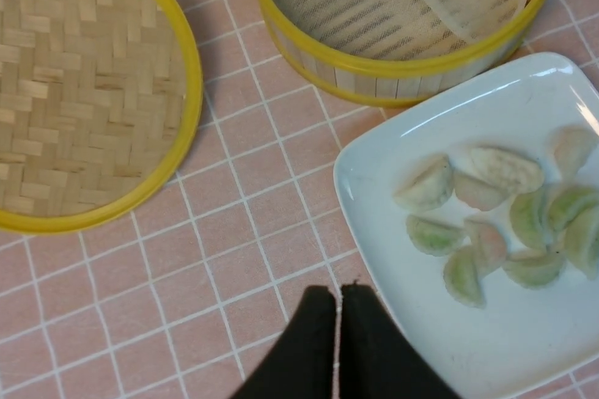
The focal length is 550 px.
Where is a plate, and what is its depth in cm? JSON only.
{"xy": [500, 348], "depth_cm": 42.8}
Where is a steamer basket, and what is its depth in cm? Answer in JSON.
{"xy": [389, 84], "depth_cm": 45.6}
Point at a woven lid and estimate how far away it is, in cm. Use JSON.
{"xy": [60, 75], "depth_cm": 49.3}
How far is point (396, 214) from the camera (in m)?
0.461
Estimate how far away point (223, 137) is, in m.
0.495
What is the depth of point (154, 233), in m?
0.477
